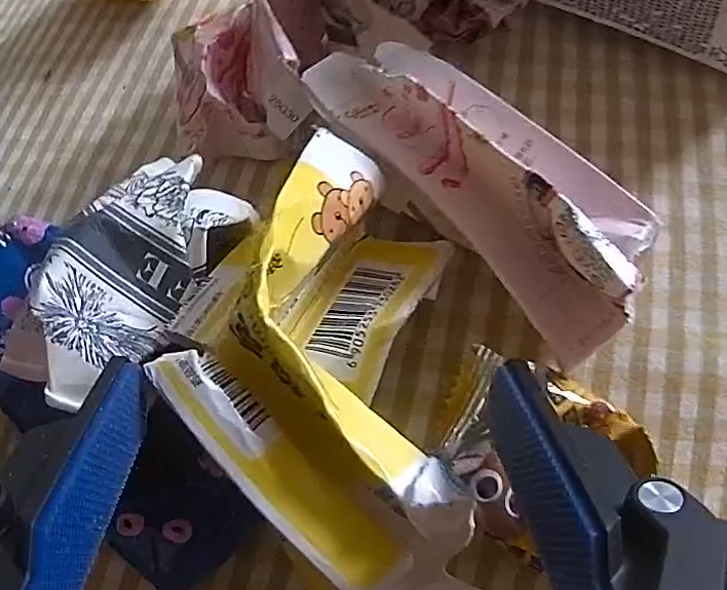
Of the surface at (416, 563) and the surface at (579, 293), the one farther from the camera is the surface at (579, 293).
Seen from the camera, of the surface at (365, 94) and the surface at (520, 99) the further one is the surface at (520, 99).
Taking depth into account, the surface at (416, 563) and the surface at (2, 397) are 11.6 cm apart.
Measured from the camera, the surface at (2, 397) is 15.1 cm away.
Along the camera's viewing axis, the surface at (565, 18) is 20.6 cm out.
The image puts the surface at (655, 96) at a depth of 18.7 cm.
